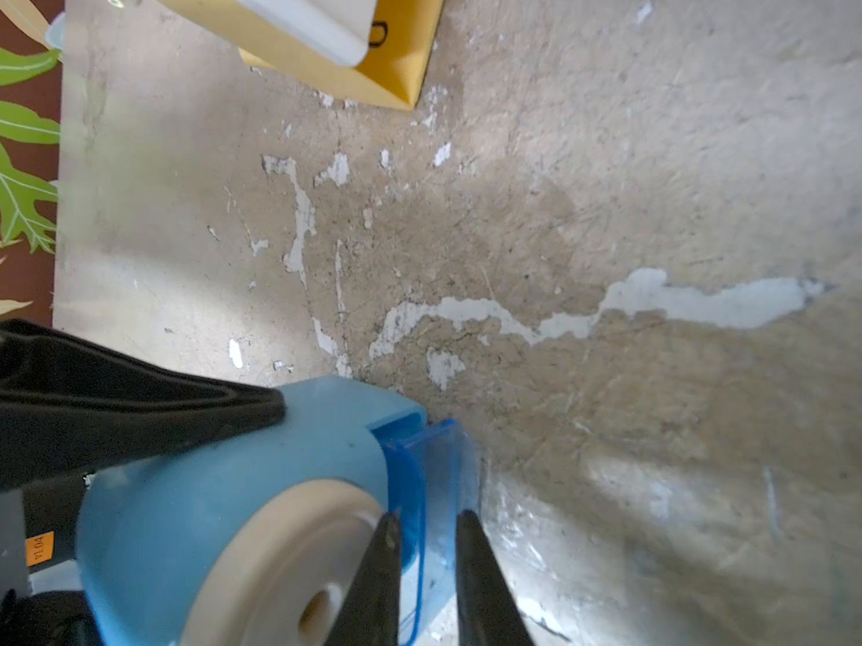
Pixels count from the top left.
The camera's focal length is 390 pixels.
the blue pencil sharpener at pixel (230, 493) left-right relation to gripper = left
